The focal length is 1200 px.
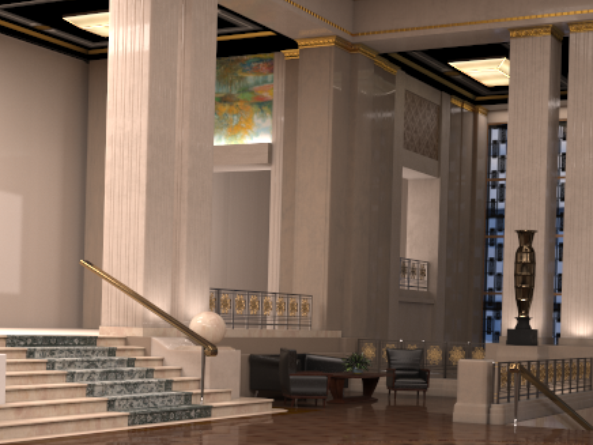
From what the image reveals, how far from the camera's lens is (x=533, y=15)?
20.7 meters

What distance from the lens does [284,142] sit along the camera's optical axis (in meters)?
22.9

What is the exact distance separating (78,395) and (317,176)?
30.1 ft

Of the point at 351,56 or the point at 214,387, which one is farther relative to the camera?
the point at 351,56

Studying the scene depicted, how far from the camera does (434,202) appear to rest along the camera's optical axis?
87.0 ft

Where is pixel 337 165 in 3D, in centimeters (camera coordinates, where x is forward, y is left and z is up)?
(2192, -75, 102)

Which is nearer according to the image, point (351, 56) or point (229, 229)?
point (351, 56)

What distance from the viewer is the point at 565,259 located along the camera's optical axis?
20.3m

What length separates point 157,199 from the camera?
54.8 feet

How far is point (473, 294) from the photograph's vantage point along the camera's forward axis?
28.0 metres

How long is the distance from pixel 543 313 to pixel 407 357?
7.95 ft

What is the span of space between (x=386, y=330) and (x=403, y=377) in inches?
150

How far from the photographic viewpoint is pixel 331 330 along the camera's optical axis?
21591 millimetres

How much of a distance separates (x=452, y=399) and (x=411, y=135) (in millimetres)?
7019

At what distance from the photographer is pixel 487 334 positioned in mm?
28380

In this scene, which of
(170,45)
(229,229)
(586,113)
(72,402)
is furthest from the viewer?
(229,229)

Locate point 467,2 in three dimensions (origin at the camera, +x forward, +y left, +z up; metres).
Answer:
(21.31, -2.95, 3.78)

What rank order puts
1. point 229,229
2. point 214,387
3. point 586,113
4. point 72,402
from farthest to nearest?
point 229,229 → point 586,113 → point 214,387 → point 72,402

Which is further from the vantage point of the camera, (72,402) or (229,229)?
(229,229)

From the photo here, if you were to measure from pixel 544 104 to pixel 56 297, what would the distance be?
9988mm

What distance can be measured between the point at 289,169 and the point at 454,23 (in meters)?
4.06

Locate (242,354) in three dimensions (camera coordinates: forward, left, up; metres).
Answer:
(18.62, 0.84, -2.06)

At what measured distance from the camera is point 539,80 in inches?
817
